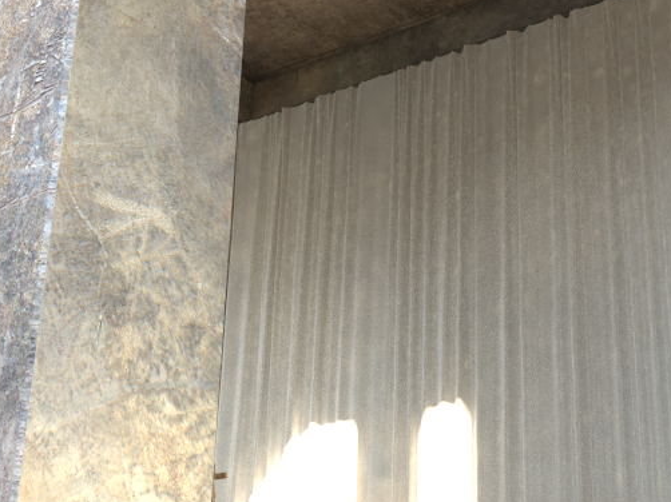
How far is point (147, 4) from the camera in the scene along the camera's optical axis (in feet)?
10.8

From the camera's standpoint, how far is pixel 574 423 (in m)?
11.2

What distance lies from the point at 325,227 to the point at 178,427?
36.3 ft

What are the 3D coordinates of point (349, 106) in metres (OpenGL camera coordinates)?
(0.19, 1.75, -14.56)

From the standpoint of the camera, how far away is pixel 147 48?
3.26m

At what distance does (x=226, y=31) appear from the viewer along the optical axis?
3557 mm

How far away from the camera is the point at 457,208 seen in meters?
13.0

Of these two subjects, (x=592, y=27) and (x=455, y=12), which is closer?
(x=592, y=27)

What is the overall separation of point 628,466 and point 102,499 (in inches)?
342

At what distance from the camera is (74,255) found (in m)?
2.88

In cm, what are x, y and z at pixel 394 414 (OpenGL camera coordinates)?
(63, -175, -1246)

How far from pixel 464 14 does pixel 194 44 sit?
11.1 meters

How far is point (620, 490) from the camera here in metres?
10.6

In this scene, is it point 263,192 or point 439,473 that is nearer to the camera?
point 439,473

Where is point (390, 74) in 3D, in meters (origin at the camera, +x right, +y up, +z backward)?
(0.68, 2.11, -14.31)

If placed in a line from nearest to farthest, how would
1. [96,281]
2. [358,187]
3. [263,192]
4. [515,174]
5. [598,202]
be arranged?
[96,281] → [598,202] → [515,174] → [358,187] → [263,192]

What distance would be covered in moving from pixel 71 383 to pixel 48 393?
0.23 ft

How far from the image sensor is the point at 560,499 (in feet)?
36.0

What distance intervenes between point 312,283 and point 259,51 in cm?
327

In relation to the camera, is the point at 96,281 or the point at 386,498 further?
the point at 386,498

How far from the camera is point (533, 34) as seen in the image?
13.2 metres

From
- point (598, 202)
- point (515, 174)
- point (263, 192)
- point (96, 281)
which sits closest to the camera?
point (96, 281)

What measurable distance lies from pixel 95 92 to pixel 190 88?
0.36m
